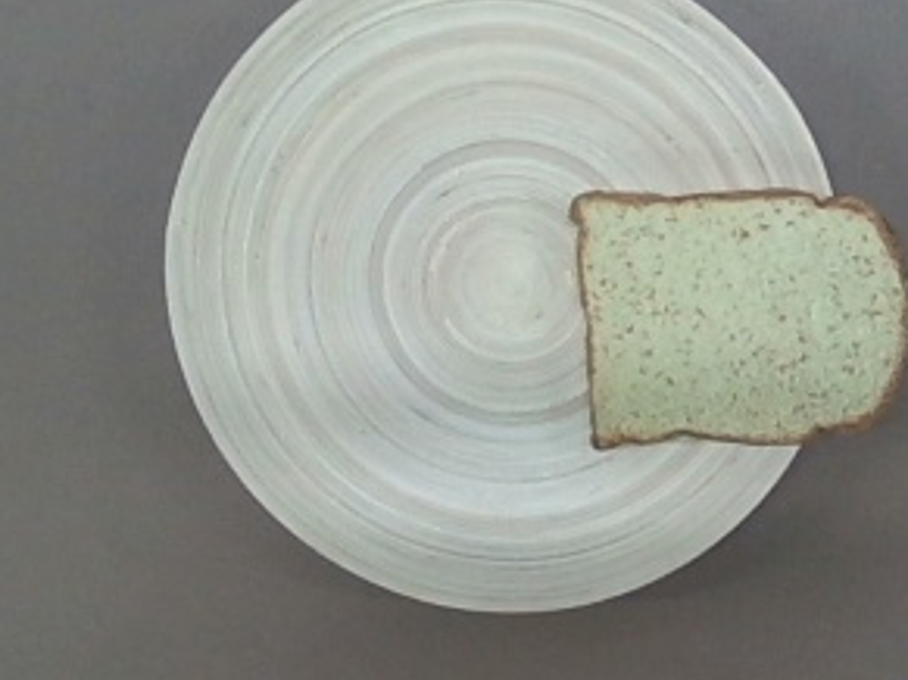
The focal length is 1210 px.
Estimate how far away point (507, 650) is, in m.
0.605
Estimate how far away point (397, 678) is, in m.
0.609
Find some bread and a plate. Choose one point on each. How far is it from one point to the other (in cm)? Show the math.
Bread: at (747, 316), depth ≈ 51.9 cm
Plate: at (372, 238), depth ≈ 55.6 cm
Difference in the image plane ≈ 17.1 cm
Depth difference = 55.6 − 51.9 = 3.7 cm
Straight-line distance = √(difference in the image plane² + depth difference²) = √(17.1² + 3.7²) = 17.5 cm
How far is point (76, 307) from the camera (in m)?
0.579
